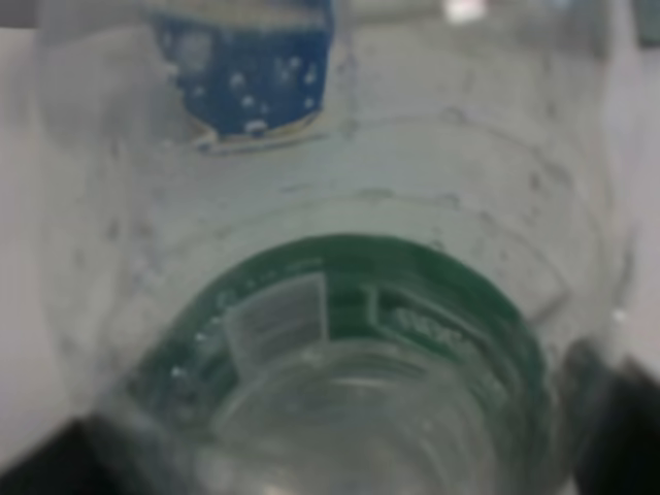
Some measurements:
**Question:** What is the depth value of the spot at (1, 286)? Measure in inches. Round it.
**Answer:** Around 7 in

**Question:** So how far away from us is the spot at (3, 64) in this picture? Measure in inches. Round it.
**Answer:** Around 10 in

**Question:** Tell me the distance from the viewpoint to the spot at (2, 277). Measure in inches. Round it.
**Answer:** Around 7 in

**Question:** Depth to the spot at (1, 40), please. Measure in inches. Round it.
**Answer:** Around 10 in

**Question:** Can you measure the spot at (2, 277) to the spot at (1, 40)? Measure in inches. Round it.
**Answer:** Around 5 in

